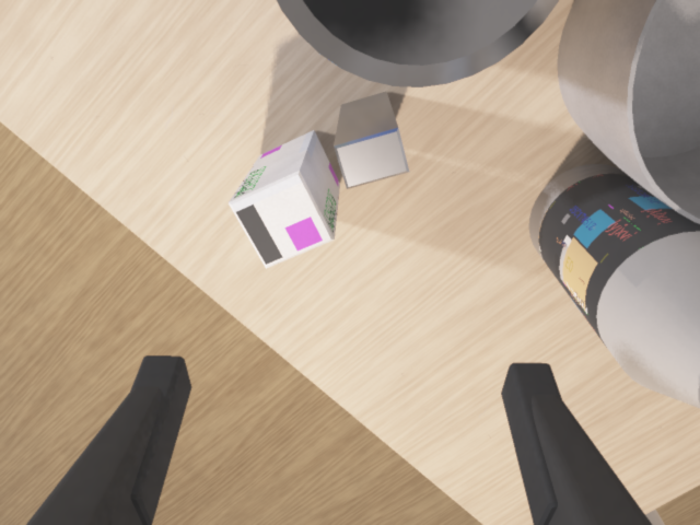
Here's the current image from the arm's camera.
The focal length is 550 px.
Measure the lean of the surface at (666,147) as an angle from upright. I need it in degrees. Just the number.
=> 90
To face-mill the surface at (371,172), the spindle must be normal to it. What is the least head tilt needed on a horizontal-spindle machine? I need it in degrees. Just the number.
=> 90
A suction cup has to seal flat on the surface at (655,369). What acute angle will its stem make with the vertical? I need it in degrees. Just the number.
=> 66
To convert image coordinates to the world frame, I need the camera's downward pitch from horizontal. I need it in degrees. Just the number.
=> 65
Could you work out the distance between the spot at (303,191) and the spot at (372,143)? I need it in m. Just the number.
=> 0.03
